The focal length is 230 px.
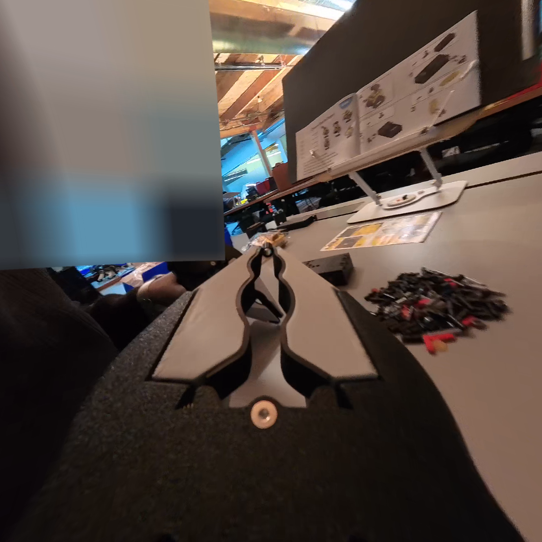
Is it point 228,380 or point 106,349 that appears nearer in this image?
point 228,380

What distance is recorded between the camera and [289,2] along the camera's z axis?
2.840m

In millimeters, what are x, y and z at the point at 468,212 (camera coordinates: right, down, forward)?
(321, -95, 370)

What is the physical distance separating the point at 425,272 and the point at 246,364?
0.896 feet

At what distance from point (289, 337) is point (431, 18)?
561 mm

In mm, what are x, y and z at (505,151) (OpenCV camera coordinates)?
(1669, -849, 1619)

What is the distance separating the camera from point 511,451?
11.4cm

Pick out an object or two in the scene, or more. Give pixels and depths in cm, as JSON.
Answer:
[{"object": "white stand", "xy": [410, 199], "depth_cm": 51.5}, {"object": "open instruction booklet", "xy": [390, 96], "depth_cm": 41.7}, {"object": "small black pin", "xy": [267, 251], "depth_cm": 14.9}, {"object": "box", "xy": [331, 268], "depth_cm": 32.9}]

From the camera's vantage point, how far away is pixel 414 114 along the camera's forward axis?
15.44 inches

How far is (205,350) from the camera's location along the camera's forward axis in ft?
0.233

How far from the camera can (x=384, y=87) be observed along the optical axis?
423mm

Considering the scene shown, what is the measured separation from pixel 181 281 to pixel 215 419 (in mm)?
244

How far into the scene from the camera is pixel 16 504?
142mm

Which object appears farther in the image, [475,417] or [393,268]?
[393,268]

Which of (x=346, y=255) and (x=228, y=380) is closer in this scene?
(x=228, y=380)

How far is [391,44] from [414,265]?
41.1 centimetres

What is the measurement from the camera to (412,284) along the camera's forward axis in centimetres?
25.4

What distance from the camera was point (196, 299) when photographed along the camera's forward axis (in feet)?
0.301
